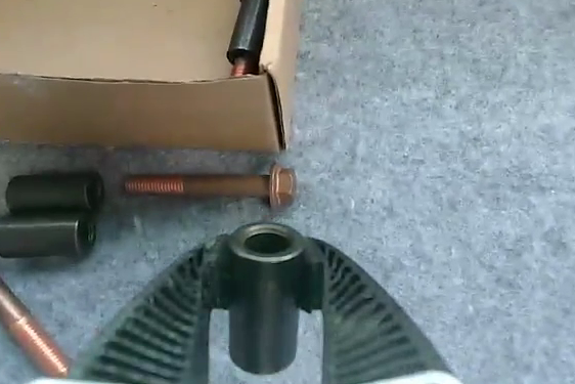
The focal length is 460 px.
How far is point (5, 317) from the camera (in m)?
0.178
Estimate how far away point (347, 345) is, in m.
0.088
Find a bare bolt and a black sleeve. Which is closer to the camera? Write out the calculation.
Bare bolt: pixel (209, 186), depth ~ 19.7 cm
Black sleeve: pixel (257, 314), depth ~ 11.3 cm
Depths: 11.3 < 19.7
Closer to the camera: black sleeve
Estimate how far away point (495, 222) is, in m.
0.198
